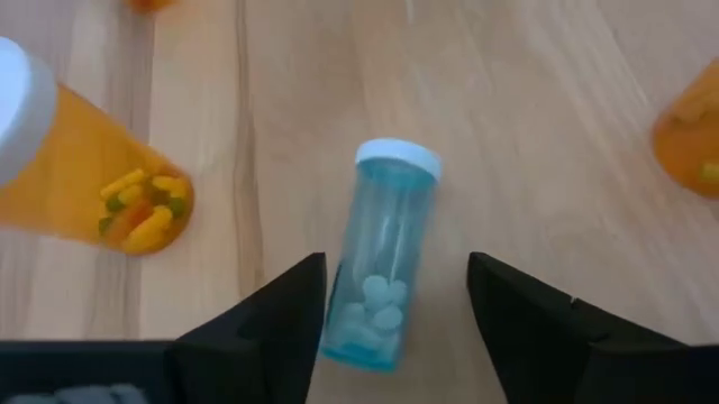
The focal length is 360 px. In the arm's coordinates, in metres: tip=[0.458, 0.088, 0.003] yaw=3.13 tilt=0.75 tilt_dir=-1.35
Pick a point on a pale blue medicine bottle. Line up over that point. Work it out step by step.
Pale blue medicine bottle: at (380, 260)
Spot straight below the gripper: (395, 265)
Gap right in the picture ≈ -0.003 m
Gap up in the picture ≈ -0.001 m
Picture right, in the arm's axes = (cos(yaw), sin(yaw)) = (cos(3.13), sin(3.13)) = (-1.000, 0.012)
Picture up, in the arm's axes = (-sin(yaw), cos(yaw)) = (-0.012, -1.000)
Move = gap right × picture right + gap up × picture up = -0.003 × (-1.000, 0.012) + (-0.001) × (-0.012, -1.000) = (0.003, 0.001) m
New position = tip + move = (0.458, 0.088) + (0.003, 0.001) = (0.461, 0.089) m
Length of the move = √(0.003² + 0.001²) = 0.003 m
Lined up already (within 0.02 m)? 0.003 < 0.02, so yes
